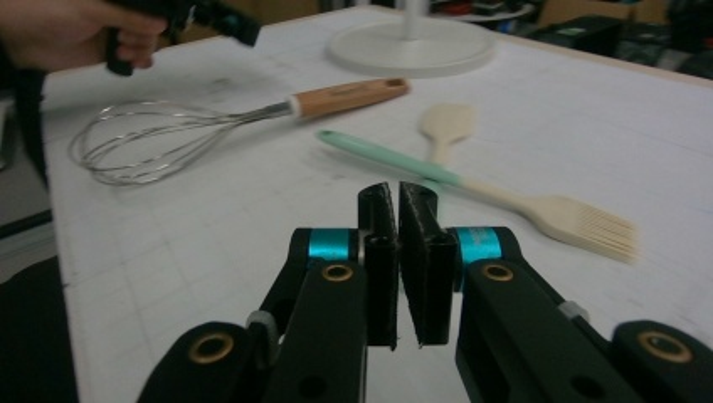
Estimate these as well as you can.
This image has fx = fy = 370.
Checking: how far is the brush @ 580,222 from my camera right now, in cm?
About 19.6 centimetres.
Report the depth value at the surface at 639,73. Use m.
About 0.369 metres.
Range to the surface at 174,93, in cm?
About 38.4 centimetres.
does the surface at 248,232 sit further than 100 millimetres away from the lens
Yes.
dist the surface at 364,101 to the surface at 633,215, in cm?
About 21.8 centimetres.
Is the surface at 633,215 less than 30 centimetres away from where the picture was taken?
Yes.
